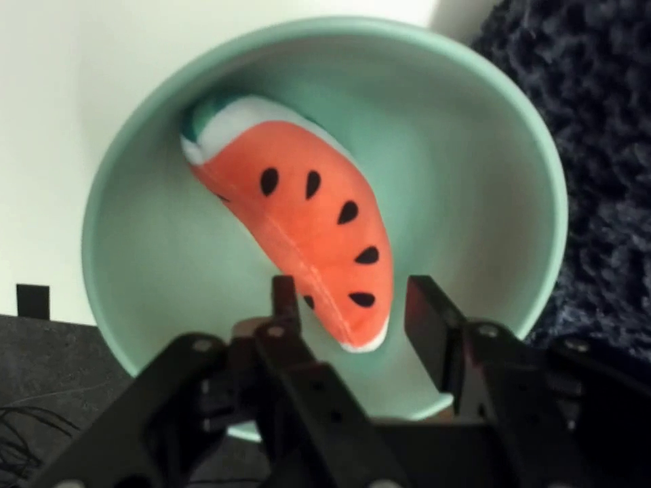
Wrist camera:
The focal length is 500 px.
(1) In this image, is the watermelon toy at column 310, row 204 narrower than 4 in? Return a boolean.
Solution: True
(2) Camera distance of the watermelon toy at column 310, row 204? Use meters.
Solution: Around 0.193 m.
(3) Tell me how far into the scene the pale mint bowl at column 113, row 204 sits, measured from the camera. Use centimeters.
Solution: Around 16.8 cm.
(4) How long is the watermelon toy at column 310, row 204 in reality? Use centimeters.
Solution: Around 10.4 cm.
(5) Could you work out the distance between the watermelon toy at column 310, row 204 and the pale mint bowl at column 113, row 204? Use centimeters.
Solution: Around 7.4 cm.
